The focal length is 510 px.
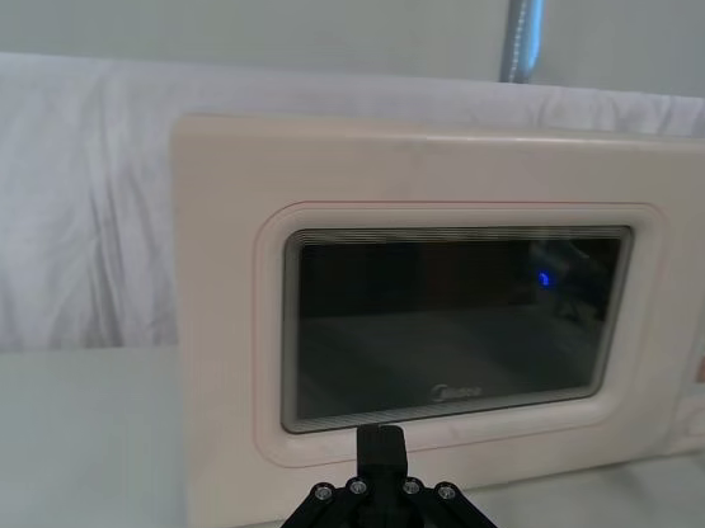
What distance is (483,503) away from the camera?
0.351 metres

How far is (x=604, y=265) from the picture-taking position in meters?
0.330

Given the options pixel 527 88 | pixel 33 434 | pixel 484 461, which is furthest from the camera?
pixel 527 88

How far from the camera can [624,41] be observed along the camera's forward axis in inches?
36.74

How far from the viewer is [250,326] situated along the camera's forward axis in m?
0.267

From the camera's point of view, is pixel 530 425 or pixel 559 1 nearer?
pixel 530 425

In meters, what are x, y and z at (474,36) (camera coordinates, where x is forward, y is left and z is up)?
(0.864, -0.210, 0.394)

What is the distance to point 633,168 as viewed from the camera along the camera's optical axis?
30.2 cm

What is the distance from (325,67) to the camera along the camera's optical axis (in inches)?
32.52

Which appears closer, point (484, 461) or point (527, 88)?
point (484, 461)

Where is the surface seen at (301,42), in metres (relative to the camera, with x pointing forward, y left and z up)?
(0.806, 0.082, 0.358)

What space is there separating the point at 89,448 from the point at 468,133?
370 mm

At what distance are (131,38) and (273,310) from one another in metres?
0.667

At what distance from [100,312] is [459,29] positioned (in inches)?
28.20

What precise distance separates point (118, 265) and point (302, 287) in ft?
1.378

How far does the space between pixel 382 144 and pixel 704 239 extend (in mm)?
240

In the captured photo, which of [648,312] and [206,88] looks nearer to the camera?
[648,312]

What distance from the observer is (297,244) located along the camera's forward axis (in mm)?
262

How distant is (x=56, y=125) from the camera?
1.789 ft

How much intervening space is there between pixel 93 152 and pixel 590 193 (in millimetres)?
514

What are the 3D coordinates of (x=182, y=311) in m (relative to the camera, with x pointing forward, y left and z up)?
(0.253, 0.086, -0.024)

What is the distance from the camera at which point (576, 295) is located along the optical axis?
0.333 meters

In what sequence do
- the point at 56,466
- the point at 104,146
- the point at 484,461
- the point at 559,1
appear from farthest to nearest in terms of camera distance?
the point at 559,1, the point at 104,146, the point at 56,466, the point at 484,461
